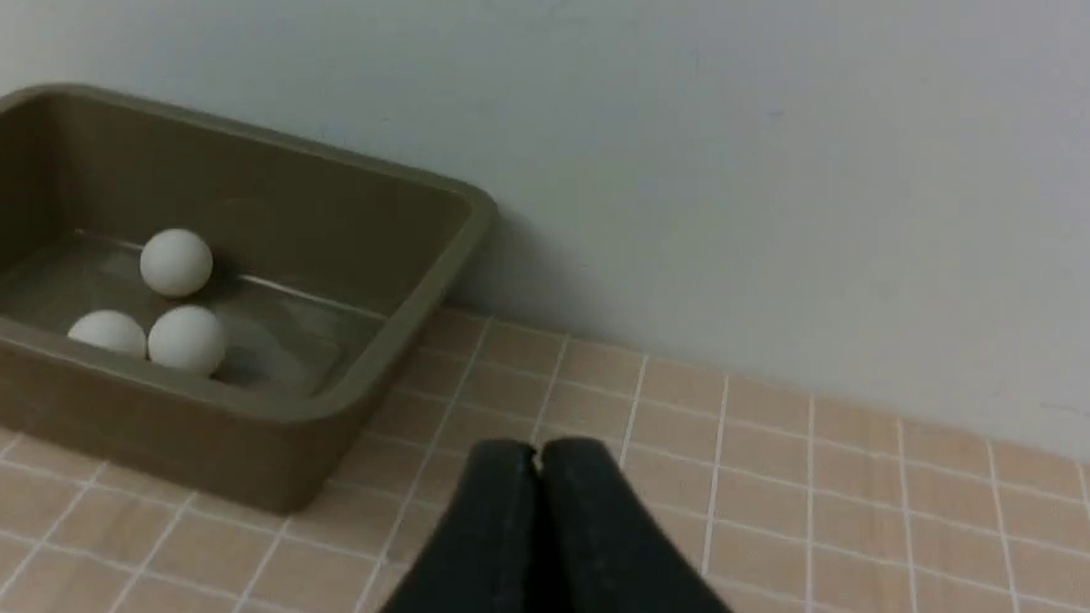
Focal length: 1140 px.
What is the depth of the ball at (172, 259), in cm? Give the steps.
Real size ≈ 4.0 cm
Edges: (151, 238), (200, 288)
Apparent size = √((200 − 151)² + (288 − 238)²) = 70 px
Distance from the camera = focal length × real size ÷ apparent size = 1140 × 4.0 ÷ 70 = 65.1 cm
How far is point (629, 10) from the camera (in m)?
0.581
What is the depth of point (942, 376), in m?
0.628
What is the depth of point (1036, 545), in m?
0.566
